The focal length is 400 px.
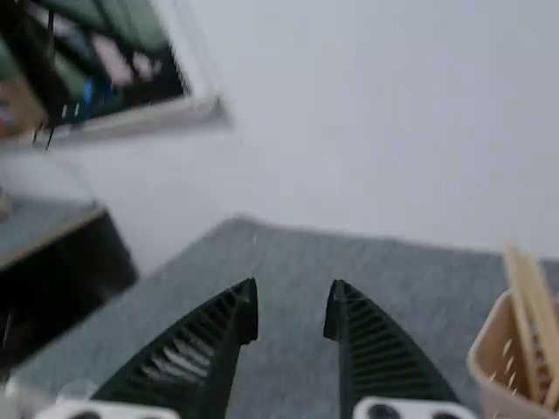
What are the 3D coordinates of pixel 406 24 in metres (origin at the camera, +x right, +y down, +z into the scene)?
(0.135, -0.187, 0.410)

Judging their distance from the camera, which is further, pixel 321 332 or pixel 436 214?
pixel 436 214

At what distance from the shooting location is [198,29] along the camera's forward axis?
574 mm

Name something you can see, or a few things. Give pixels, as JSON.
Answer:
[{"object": "basket", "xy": [507, 371]}]

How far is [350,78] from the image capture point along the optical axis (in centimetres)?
48.7

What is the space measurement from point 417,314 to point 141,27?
2.254 ft

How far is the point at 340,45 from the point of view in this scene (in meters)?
0.469

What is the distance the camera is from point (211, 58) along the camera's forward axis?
23.24 inches

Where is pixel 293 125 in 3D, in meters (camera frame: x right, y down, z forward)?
(0.027, -0.119, 0.585)

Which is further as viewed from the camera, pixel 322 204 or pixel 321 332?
pixel 322 204

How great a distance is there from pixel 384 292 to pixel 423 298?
0.042m

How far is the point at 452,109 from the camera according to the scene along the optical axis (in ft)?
1.440

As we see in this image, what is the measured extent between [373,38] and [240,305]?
0.407m

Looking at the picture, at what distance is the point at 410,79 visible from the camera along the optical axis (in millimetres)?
444

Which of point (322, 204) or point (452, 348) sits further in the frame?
point (322, 204)

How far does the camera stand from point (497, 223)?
47.1 cm

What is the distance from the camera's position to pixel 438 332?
14.96 inches

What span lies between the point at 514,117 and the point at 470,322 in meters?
0.211
